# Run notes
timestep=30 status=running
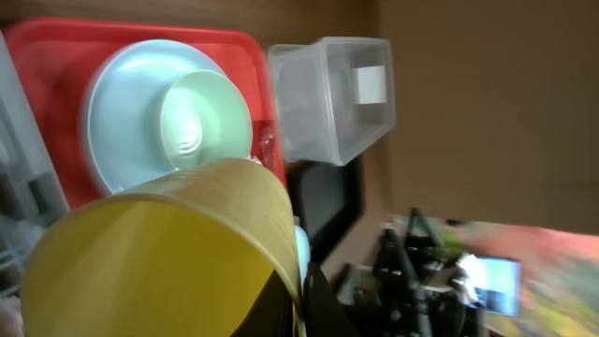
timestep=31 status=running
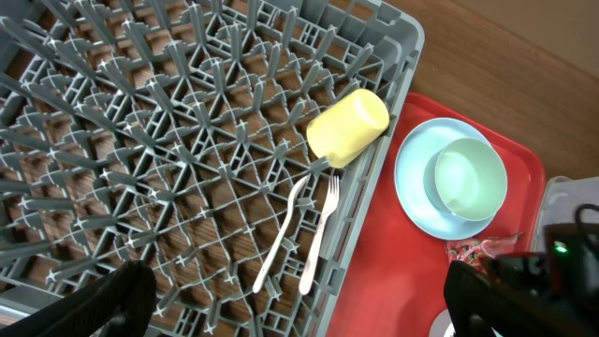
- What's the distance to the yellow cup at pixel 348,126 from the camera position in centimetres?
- 35.3 cm.
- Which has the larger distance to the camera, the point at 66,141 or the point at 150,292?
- The point at 66,141.
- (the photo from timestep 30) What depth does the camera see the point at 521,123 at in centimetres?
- 76.3 cm.
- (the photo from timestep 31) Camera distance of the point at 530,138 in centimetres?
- 51.6 cm.
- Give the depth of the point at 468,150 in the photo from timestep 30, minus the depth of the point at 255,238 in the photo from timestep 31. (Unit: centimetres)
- 43.8 cm.
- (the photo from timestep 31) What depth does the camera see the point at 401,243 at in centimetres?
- 44.6 cm.
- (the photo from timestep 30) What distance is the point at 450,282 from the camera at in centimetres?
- 43.8 cm.
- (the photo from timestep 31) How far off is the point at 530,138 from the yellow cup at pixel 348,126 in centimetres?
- 37.6 cm.
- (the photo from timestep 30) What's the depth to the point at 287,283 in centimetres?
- 7.4 cm.
